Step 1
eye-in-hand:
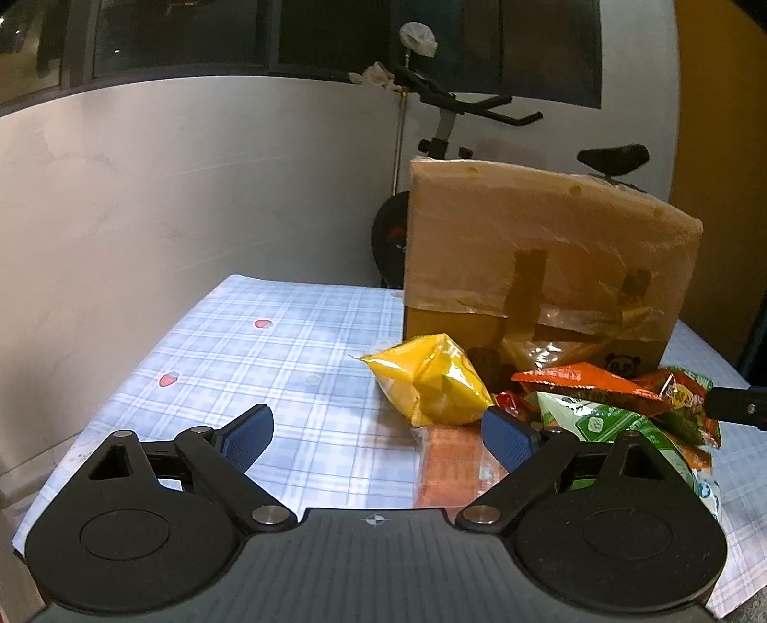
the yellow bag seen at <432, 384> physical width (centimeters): 7.1
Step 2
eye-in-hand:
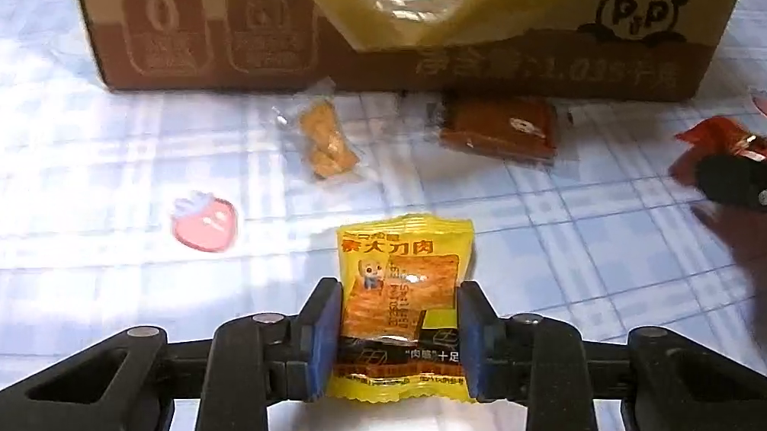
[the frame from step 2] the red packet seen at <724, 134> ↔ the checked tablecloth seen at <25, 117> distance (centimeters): 32.1
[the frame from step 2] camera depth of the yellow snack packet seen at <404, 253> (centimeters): 16.0
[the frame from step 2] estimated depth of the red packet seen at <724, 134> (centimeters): 22.1
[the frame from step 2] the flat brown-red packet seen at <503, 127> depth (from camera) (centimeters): 23.5
